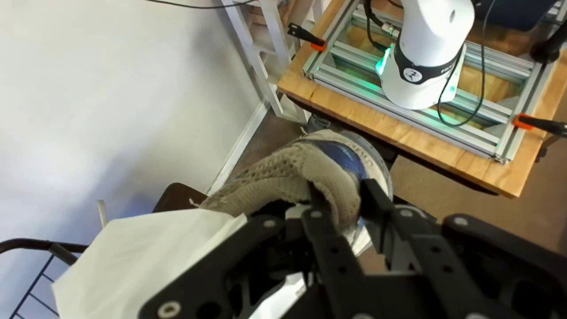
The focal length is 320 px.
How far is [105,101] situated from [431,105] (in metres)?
0.806

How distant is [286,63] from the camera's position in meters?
1.150

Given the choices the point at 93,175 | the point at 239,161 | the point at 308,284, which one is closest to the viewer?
the point at 308,284

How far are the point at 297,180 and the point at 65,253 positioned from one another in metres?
0.473

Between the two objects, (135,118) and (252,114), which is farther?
(252,114)

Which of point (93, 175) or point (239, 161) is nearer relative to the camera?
point (93, 175)

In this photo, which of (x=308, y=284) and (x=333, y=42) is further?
(x=333, y=42)

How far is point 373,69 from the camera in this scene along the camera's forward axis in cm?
77.1

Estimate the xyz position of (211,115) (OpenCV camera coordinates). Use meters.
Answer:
(-0.306, -0.193, 1.349)

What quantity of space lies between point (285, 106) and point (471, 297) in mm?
1679

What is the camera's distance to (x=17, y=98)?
664 millimetres

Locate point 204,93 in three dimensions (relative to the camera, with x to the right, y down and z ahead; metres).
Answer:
(-0.308, -0.260, 1.231)

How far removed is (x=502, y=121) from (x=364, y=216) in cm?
68.0

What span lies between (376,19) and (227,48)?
2.146 ft

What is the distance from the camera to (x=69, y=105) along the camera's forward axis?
2.530 feet

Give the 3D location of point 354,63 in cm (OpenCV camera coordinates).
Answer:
(16.7, -23.9, 78.9)

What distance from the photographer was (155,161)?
115.1 centimetres

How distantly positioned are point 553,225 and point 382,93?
122.9 centimetres

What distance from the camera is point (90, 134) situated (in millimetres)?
861

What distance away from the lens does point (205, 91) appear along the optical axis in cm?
122.5

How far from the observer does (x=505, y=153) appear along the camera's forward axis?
676mm

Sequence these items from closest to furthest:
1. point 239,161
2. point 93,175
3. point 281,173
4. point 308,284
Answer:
point 308,284 < point 281,173 < point 93,175 < point 239,161

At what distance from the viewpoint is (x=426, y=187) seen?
1.546 m
